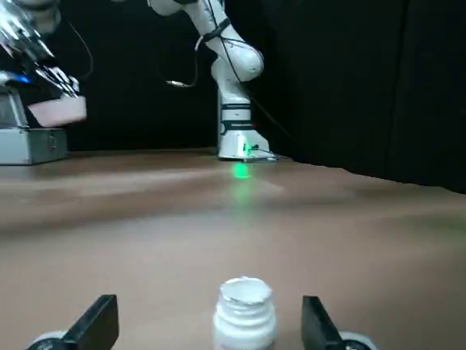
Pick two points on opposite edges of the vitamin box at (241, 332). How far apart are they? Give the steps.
Actual size ≈ 3.2 cm
Endpoints: (214, 332), (275, 332)
Size in pixels = 275 - 214 = 61 px
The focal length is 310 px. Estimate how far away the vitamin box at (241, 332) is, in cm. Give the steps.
Depth = focal length × actual size / size in pixels = 310 × 3.2 / 61 = 16.3 cm
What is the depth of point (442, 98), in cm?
65.2
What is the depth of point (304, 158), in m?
1.149
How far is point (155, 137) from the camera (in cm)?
174.3
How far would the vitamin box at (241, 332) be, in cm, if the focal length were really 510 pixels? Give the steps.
Depth = focal length × actual size / size in pixels = 510 × 3.2 / 61 = 26.8 cm
